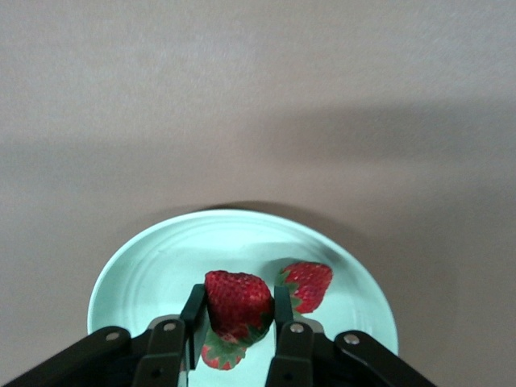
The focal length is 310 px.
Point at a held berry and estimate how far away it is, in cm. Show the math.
Pixel: (308, 284)
Endpoints: (280, 274), (324, 295)
Span in pixels = sqrt((324 - 280)^2 + (295 - 274)^2) = 49 px
Physical span: about 2.8 cm
Depth = focal length * physical span / span in pixels = 310 * 2.8 / 49 = 17.7 cm
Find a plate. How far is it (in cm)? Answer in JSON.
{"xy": [162, 267], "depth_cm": 21.0}
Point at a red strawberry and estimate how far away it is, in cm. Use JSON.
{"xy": [235, 297], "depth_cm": 13.7}
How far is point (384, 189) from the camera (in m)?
0.187
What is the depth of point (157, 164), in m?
0.193
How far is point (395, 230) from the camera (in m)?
0.194
